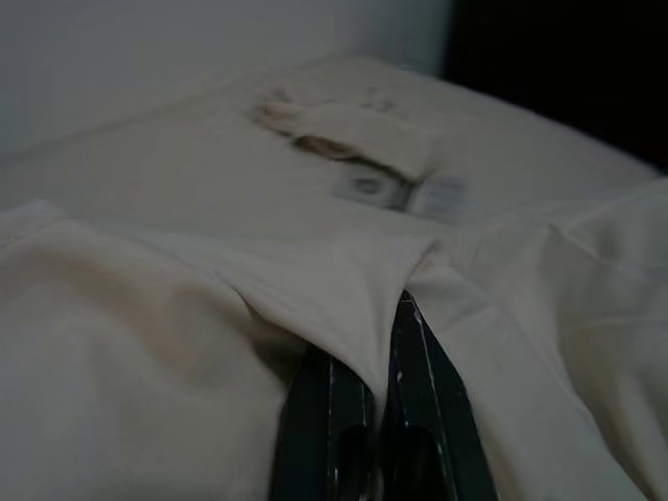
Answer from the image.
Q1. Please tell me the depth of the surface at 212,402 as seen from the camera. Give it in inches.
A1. It's 3.1 inches away.

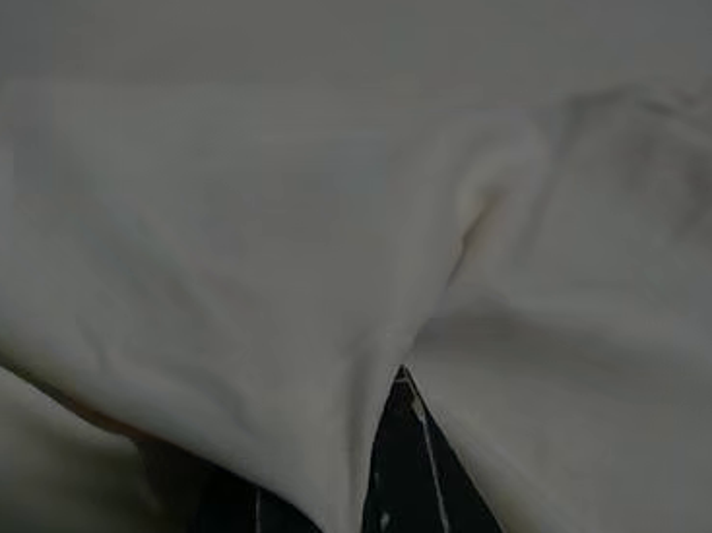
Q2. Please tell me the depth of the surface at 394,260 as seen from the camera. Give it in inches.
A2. It's 4.2 inches away.

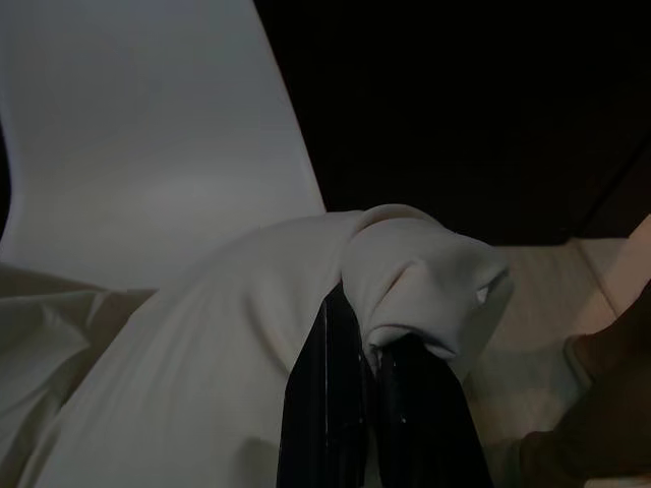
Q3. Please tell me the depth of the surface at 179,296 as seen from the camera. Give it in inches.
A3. It's 7.3 inches away.

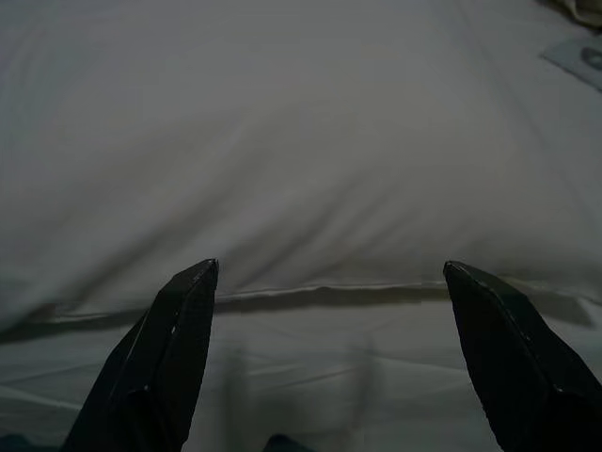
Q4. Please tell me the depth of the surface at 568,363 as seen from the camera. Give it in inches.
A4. It's 2.7 inches away.

